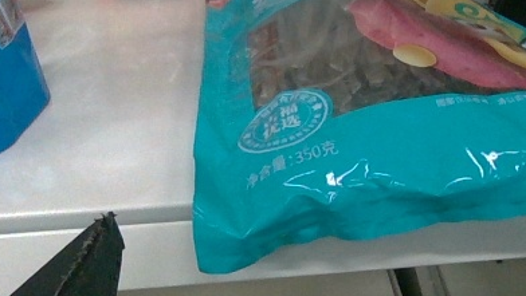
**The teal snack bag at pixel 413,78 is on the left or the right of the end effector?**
right

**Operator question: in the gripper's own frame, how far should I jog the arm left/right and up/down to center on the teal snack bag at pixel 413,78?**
right by 45 mm; down by 33 mm

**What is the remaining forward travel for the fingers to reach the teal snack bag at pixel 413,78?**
about 137 mm

